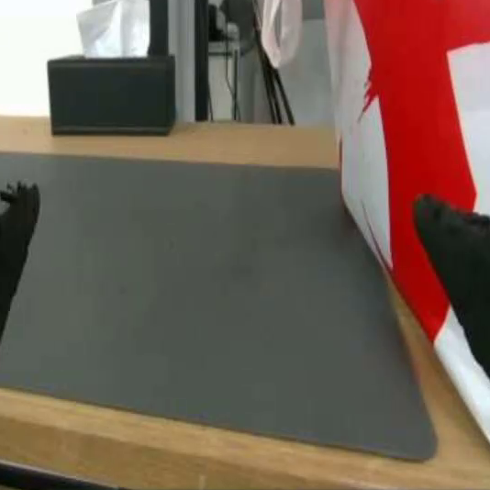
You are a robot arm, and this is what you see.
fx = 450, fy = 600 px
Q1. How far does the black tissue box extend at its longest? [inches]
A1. Approximately 8.3 inches.

